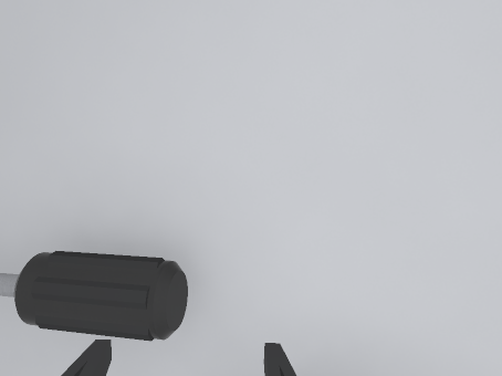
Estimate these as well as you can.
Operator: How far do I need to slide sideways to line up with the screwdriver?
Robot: left by 4.0 cm
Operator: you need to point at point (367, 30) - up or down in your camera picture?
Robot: up
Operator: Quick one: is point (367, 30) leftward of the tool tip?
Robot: nope
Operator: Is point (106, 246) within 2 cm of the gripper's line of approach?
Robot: nope
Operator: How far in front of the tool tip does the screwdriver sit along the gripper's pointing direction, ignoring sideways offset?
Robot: roughly 4.1 cm
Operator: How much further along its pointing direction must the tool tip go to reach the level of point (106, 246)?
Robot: roughly 6.9 cm
